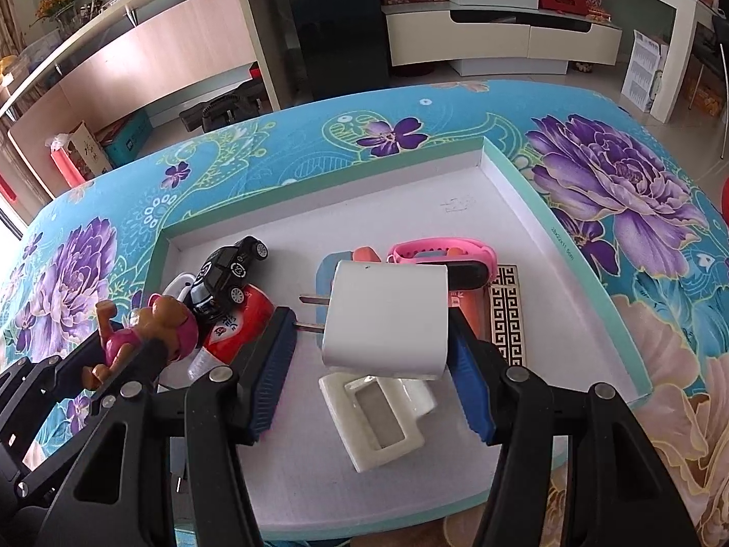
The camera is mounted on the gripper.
Query: From the viewpoint of someone facing the lens, which side is the black toy car on when compared to the white charger block at (x=388, y=316), right or left?
A) right
B) left
Result: A)
Query: Between saying the black toy car is on the photo's right and saying it is on the photo's left, which is the mistake, the second or the first?
A) the second
B) the first
Result: B)
Query: When painting this scene from back to front, would the black toy car be painted after the white charger block at (x=388, y=316)?
A) yes
B) no
Result: B)
